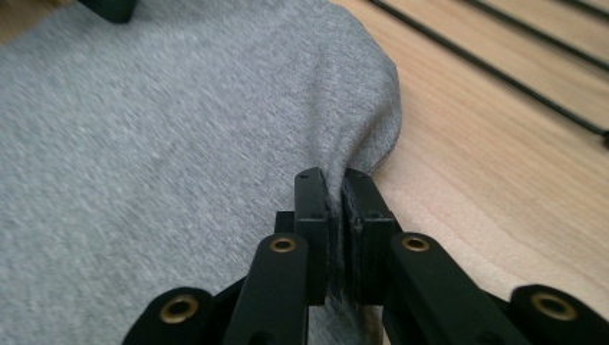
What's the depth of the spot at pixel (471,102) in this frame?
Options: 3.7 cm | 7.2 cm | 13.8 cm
13.8 cm
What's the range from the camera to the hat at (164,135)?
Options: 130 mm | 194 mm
130 mm
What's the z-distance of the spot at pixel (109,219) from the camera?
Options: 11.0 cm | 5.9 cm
11.0 cm
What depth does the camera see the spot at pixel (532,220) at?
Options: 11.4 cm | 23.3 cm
11.4 cm
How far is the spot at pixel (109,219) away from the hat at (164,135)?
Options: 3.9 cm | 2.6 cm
3.9 cm
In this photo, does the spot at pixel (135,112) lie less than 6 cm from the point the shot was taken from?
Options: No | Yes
No
